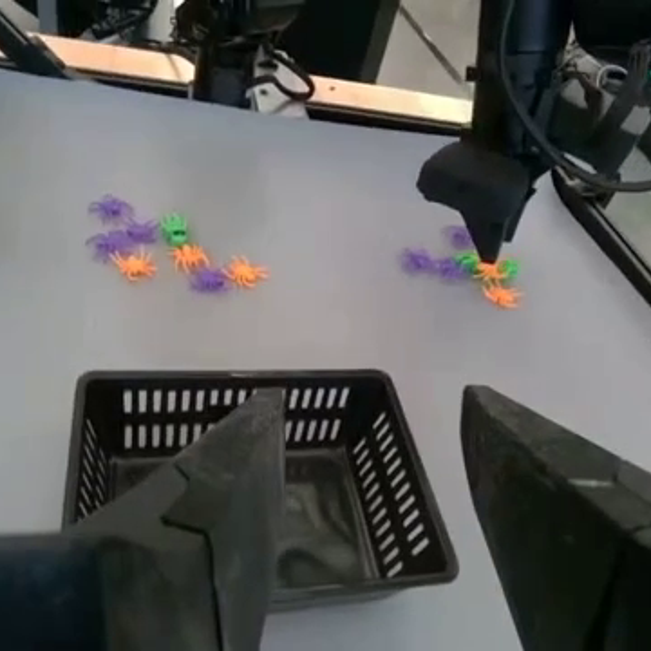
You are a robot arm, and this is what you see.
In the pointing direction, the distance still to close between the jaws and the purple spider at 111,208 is 33.0 cm.
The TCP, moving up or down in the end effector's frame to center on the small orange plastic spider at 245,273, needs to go 5.3 cm down.
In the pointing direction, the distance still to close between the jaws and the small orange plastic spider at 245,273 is 29.1 cm.
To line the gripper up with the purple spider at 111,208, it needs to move 16.1 cm left.
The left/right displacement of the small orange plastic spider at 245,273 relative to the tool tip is 6.1 cm left.
